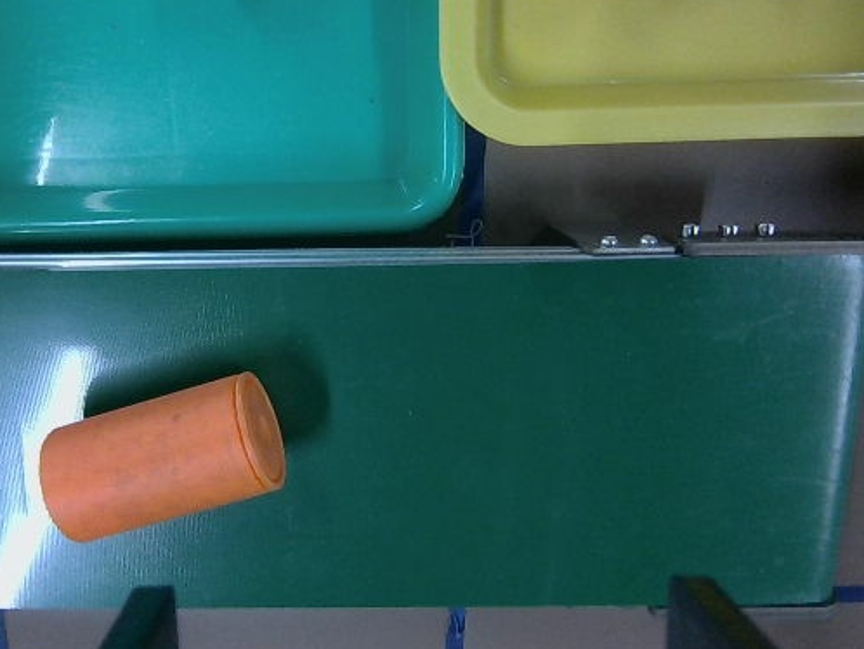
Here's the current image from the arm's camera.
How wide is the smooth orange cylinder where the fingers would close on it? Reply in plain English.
The smooth orange cylinder is approximately 44 millimeters in width.

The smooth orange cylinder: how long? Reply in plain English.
The estimated length of the smooth orange cylinder is 89 millimeters.

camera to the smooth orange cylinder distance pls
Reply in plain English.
The distance between the lens and the smooth orange cylinder is 293 millimeters.

